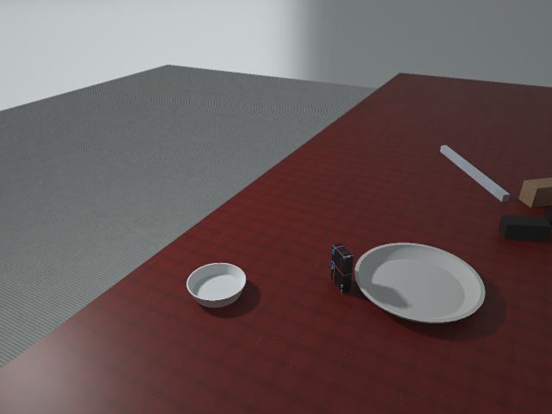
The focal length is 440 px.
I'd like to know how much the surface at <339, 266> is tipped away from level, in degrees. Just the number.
90
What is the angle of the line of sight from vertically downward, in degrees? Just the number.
61
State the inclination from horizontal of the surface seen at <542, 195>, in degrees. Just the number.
90
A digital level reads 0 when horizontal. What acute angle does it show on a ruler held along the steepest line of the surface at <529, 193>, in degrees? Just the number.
90
